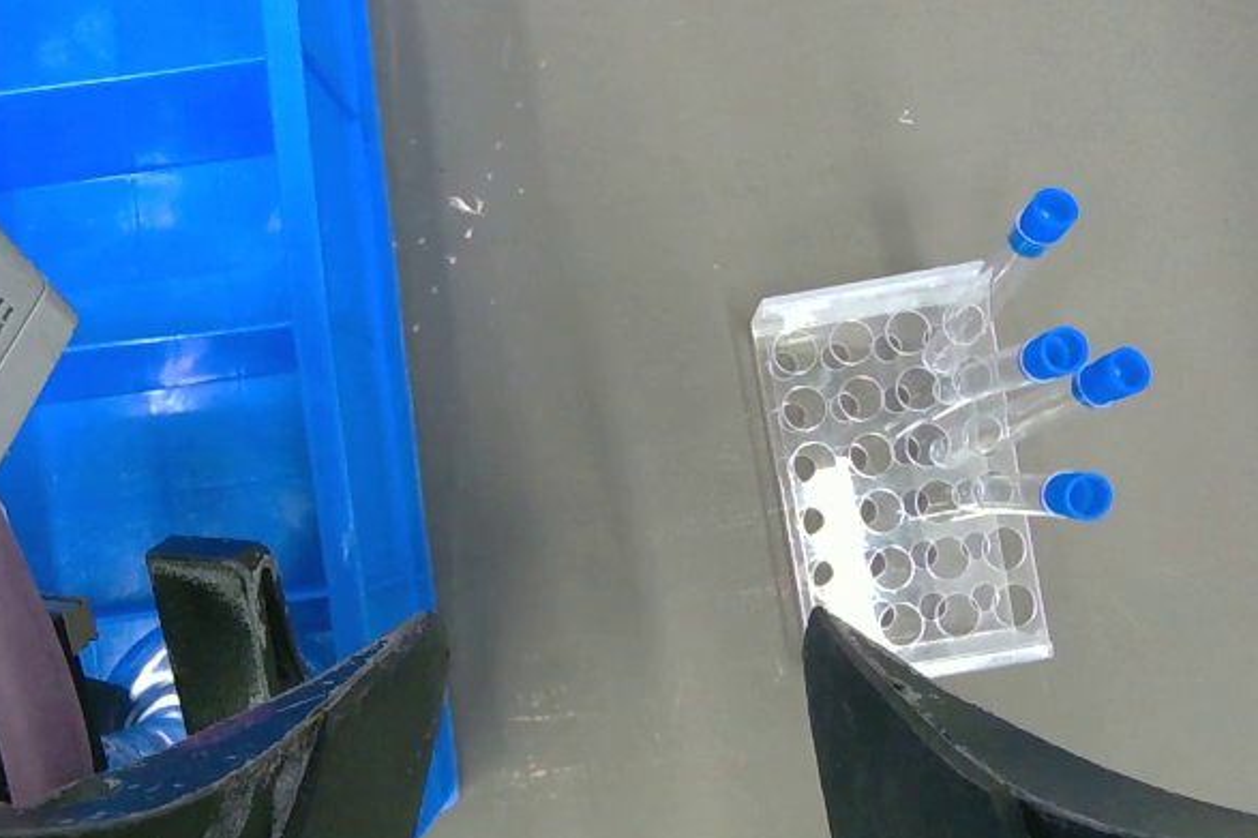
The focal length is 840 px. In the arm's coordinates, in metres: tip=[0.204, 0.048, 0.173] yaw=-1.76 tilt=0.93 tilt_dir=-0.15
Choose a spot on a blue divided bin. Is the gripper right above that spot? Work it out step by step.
Blue divided bin: at (176, 151)
Going straight down, the gripper lands at: (653, 598)
Gap right in the image ≈ -0.172 m
Gap up in the image ≈ 0.160 m
Image right, in the arm's axes = (cos(yaw), sin(yaw)) = (cos(-1.76), sin(-1.76)) = (-0.188, -0.982)
Image up, in the arm's axes = (-sin(yaw), cos(yaw)) = (0.982, -0.188)
Move = gap right · image right + gap up · image up = -0.172 · (-0.188, -0.982) + 0.160 · (0.982, -0.188) = (0.189, 0.139) m
Target = tip + move = (0.204, 0.048) + (0.189, 0.139) = (0.393, 0.187) m
Distance to move = √(0.189² + 0.139²) = 0.235 m
Lined up (within 0.02 m)? 0.235 ≥ 0.02, so no
